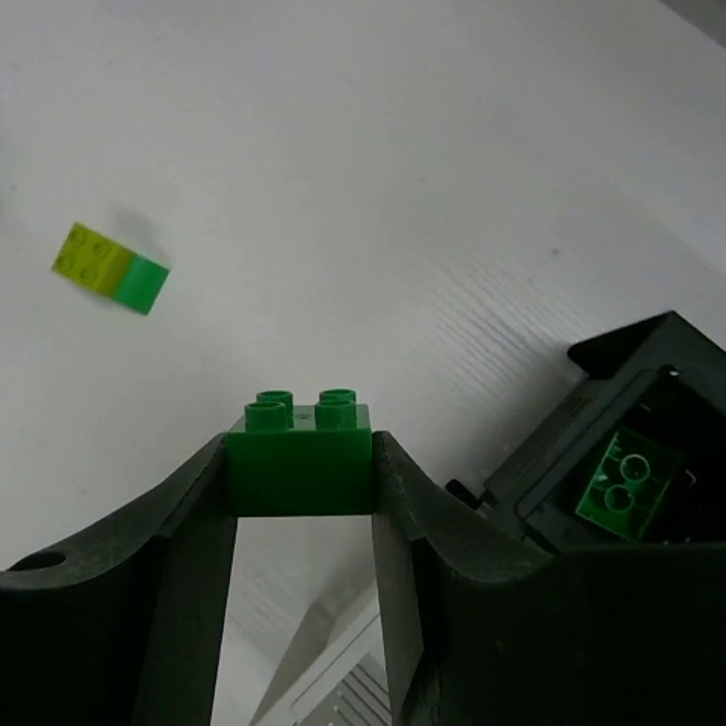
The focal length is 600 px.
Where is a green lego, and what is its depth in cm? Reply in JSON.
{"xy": [298, 460], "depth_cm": 12.9}
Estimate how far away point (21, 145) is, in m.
0.388
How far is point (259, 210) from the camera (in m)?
0.362
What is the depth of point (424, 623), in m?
0.067
